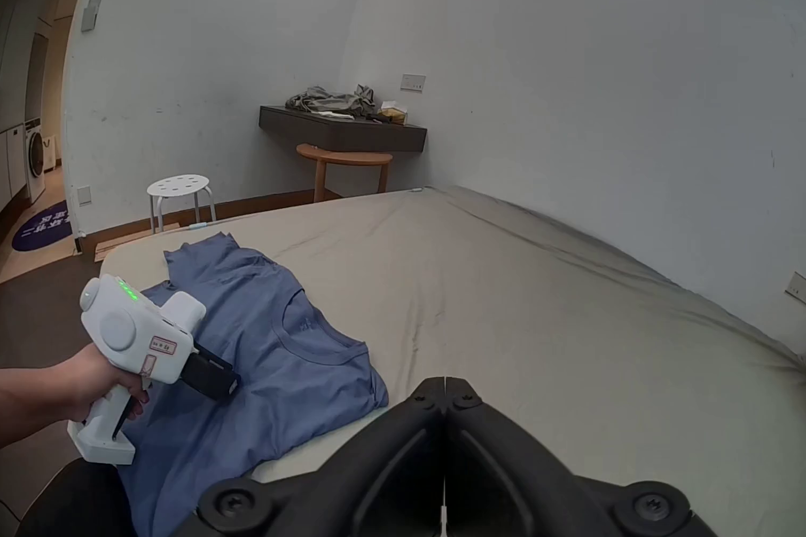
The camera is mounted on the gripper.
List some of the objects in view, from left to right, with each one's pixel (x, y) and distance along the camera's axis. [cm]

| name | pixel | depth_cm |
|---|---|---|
| dark floating desk | [297, 127] | 134.1 |
| wooden stool | [322, 157] | 110.2 |
| gray crumpled cloth | [360, 104] | 156.6 |

